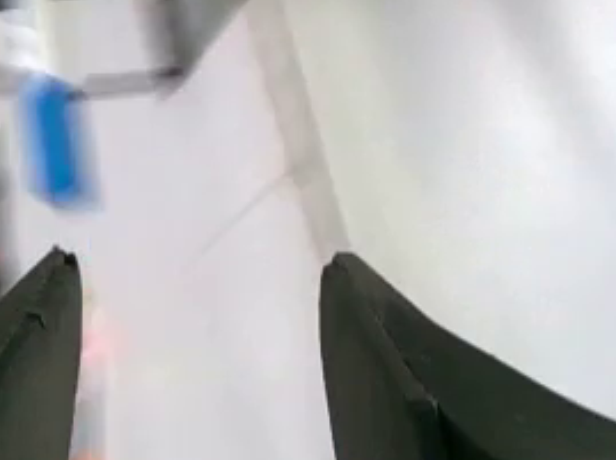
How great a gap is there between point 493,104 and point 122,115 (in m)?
0.391

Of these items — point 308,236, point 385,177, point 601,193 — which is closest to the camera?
point 601,193

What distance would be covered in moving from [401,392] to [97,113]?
71.2 centimetres

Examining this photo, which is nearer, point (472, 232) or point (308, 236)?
point (472, 232)

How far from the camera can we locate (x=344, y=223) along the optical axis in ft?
1.643

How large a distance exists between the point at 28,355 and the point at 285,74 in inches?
18.04

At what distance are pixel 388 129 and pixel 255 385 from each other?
0.616 ft

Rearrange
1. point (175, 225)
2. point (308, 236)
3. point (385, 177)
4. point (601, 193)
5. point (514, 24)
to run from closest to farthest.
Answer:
point (601, 193) → point (514, 24) → point (385, 177) → point (308, 236) → point (175, 225)

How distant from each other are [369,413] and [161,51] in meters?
0.591

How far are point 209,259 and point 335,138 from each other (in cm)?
14.9

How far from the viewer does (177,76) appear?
2.122ft

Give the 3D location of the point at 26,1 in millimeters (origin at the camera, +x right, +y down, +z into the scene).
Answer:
(-72, -59, 222)

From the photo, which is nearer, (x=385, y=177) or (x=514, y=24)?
(x=514, y=24)

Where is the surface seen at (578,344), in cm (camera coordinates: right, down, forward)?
(10.8, 4.5, 38.2)

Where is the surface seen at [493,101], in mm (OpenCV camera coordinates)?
(84, -59, 416)

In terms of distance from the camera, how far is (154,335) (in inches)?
26.42

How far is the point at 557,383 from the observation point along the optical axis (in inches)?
15.32

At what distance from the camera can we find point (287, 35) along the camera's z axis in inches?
21.48

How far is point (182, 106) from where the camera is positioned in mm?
645

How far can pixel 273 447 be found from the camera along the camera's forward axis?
546 millimetres

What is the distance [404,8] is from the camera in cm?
46.3

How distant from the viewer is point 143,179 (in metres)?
0.692
